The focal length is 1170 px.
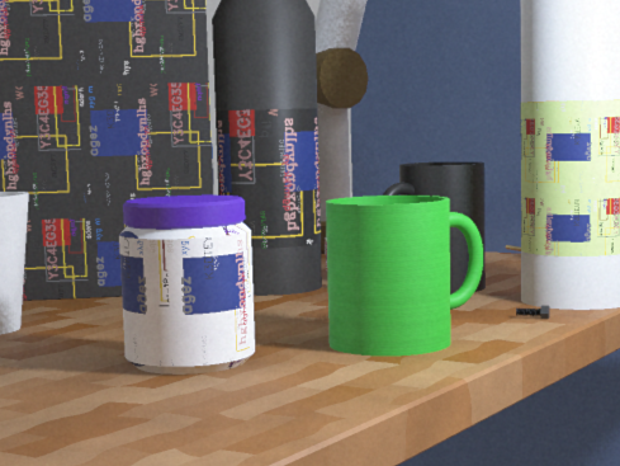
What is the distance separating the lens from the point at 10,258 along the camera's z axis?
2.734 feet

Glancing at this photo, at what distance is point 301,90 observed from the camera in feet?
3.215

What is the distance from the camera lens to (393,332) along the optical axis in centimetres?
72.3

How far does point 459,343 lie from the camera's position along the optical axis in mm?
759

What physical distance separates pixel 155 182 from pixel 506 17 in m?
0.631

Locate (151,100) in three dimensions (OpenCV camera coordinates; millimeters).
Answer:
(-133, -111, 986)

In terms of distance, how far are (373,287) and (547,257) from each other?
213mm

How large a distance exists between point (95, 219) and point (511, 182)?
64.7 cm

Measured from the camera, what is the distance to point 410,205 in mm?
717

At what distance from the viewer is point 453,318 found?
0.853 m

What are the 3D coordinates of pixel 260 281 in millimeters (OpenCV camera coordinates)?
(-42, 41, 984)

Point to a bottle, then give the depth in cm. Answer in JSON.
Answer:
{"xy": [269, 113], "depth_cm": 96.9}

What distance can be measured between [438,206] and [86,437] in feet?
0.913

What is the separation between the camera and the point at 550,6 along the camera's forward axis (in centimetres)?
86.2

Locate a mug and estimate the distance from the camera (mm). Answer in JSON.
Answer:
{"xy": [394, 273], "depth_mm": 719}

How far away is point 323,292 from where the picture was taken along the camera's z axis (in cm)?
99.2

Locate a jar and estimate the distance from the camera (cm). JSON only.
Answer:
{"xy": [187, 283], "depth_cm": 67.8}
